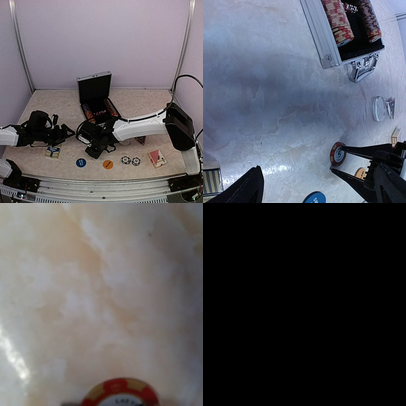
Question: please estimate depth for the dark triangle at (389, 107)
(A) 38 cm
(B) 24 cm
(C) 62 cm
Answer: A

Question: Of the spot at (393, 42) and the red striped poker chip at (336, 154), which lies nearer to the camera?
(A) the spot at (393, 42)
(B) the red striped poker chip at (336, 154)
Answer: B

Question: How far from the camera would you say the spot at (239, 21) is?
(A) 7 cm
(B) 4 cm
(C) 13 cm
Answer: C

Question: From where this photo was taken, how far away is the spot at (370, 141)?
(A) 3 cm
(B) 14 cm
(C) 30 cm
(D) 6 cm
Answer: C

